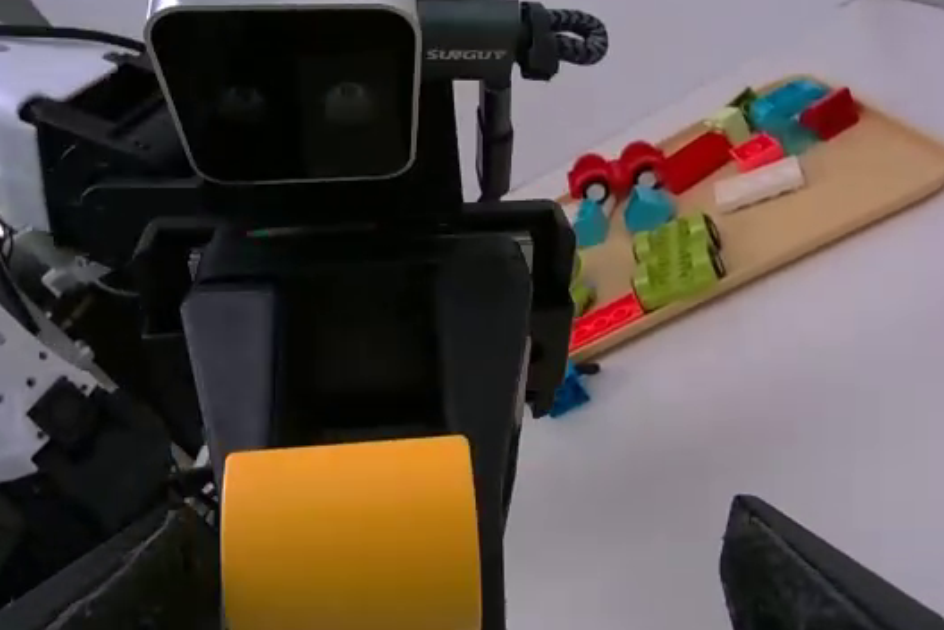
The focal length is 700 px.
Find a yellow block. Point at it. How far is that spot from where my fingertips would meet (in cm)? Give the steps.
Where the fingertips would meet: pixel (461, 539), depth: about 9.5 cm
Yellow block: pixel (353, 587), depth: about 8.1 cm
Forward = object depth - fingertip depth = 8.1 - 9.5 = -1.4 cm
Right of the fingertips: about -1.3 cm
Down from the fingertips: about 0.0 cm
Total distance = sqrt(forward^2 + right^2 + down^2) = sqrt((-1.4)^2 + (-1.3)^2 + 0.0^2) = 1.9 cm
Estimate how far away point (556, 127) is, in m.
0.807
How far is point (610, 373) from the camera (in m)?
0.497
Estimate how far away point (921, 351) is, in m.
0.371
